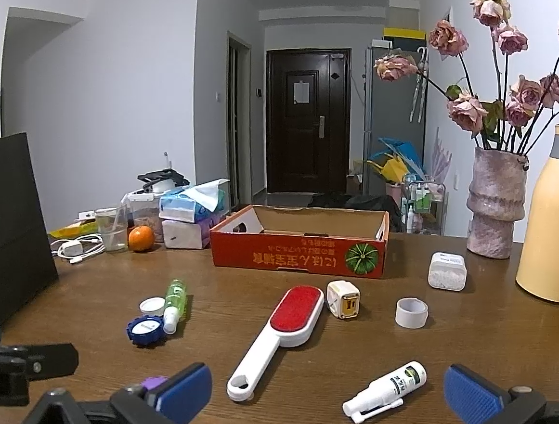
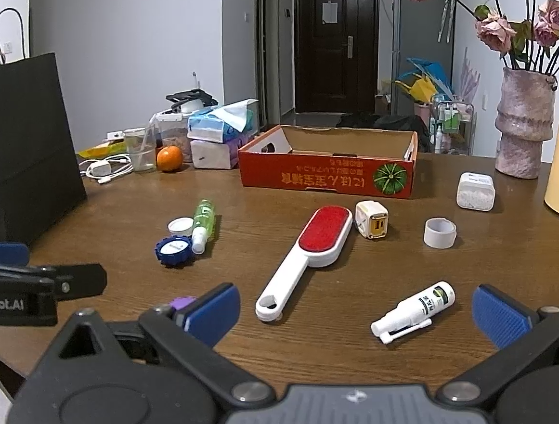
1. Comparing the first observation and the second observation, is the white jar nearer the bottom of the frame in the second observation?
No.
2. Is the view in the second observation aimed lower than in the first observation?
Yes.
